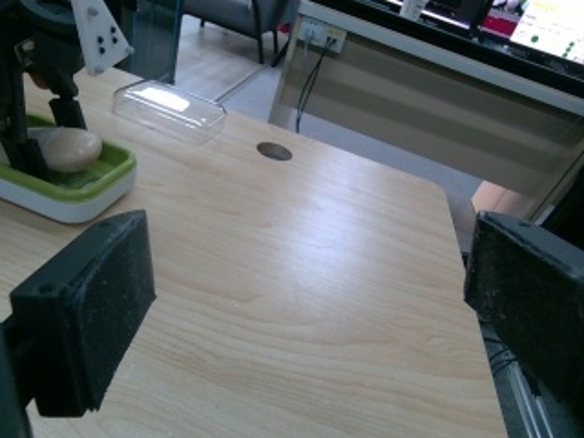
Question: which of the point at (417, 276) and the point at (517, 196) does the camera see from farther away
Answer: It's the point at (517, 196).

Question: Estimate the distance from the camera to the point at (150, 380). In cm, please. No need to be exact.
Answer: Close to 23 cm.

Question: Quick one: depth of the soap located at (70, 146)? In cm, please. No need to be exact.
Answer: 32 cm, roughly.

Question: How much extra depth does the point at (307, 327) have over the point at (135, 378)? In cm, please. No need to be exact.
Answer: Close to 7 cm.

